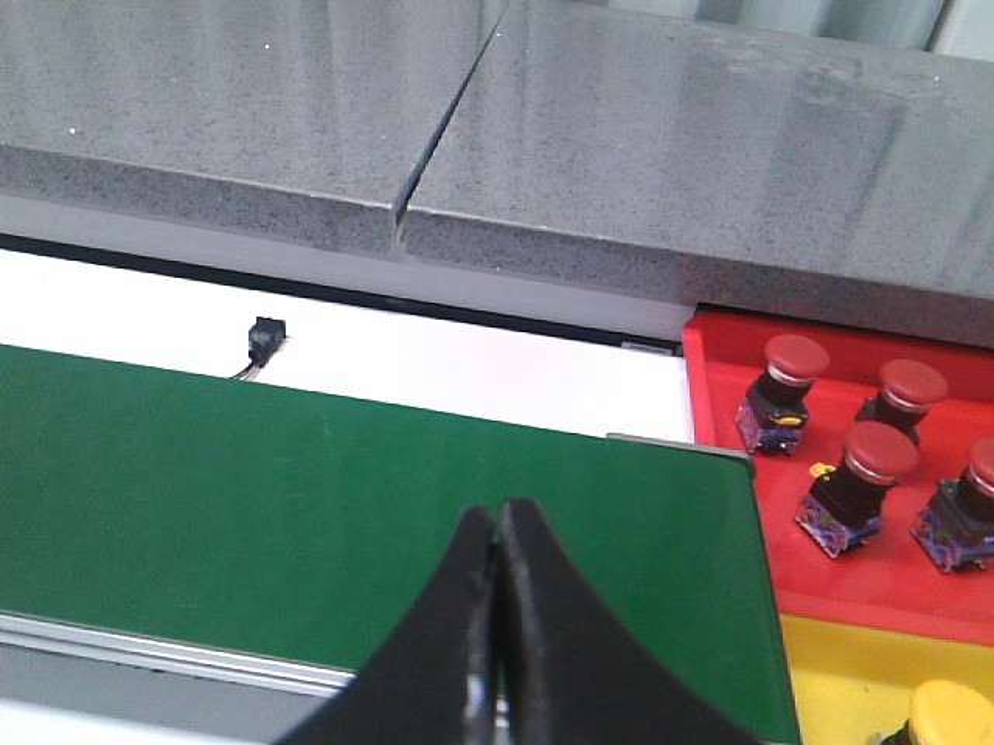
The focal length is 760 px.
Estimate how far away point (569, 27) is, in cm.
92.1
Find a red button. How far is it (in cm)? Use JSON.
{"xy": [795, 356], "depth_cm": 46.2}
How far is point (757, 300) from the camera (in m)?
0.530
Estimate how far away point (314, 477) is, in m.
0.364
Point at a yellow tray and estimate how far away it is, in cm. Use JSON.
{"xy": [854, 674], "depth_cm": 38.2}
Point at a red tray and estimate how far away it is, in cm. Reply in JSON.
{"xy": [886, 585], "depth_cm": 42.9}
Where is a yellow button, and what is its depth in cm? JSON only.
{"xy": [951, 714], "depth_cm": 29.2}
